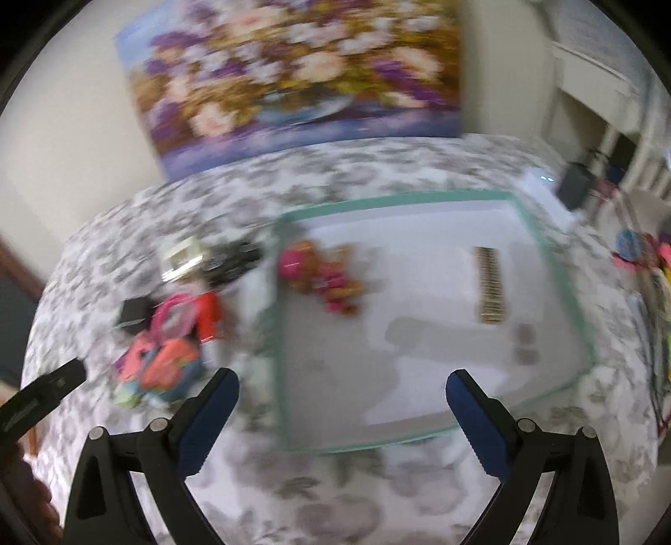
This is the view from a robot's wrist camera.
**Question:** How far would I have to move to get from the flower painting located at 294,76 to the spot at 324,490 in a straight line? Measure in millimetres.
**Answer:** 527

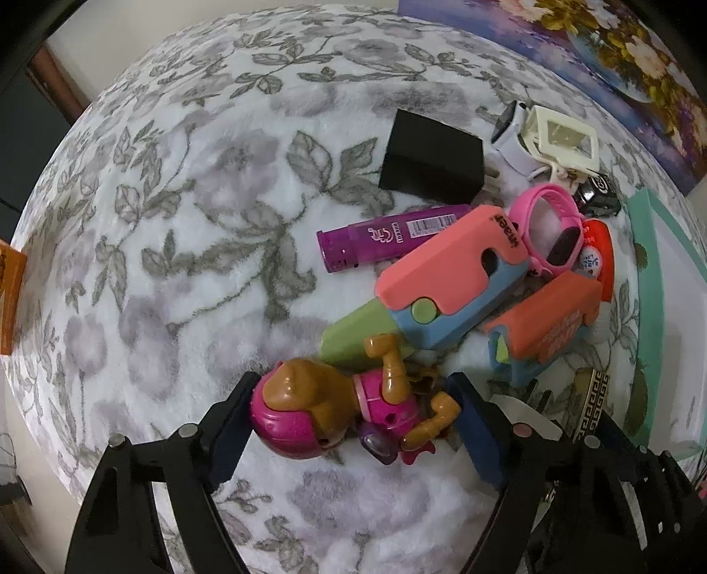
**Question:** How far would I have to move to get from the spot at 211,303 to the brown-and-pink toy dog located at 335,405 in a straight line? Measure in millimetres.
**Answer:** 84

